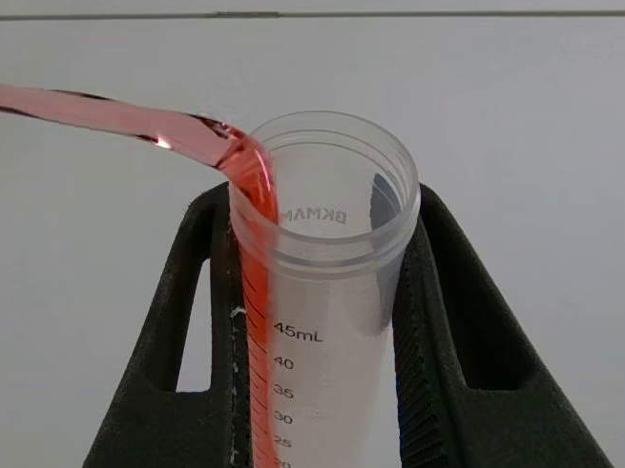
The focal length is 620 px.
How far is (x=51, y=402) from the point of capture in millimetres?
320

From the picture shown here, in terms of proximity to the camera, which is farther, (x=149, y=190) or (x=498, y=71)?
(x=498, y=71)

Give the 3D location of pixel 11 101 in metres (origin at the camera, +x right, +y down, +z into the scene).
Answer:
(-0.187, -0.083, 0.370)

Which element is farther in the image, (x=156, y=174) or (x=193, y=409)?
(x=156, y=174)

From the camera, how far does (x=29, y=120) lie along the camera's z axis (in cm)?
36.8

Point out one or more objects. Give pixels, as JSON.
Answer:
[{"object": "clear plastic tube", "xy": [320, 276]}]

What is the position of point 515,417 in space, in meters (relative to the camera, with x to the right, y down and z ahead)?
(0.035, 0.032, 0.111)

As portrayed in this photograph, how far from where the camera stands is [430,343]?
0.416 feet

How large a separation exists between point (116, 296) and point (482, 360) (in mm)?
254

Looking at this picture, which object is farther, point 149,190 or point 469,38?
point 469,38

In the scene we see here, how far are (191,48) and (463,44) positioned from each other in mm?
178

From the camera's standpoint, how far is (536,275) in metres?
0.371

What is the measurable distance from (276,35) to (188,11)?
0.198 feet

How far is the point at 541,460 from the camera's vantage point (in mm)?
103

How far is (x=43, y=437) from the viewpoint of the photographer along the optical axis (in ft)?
1.033

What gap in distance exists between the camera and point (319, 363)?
16.2cm

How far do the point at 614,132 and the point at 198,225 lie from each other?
0.331m

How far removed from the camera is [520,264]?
0.373 m
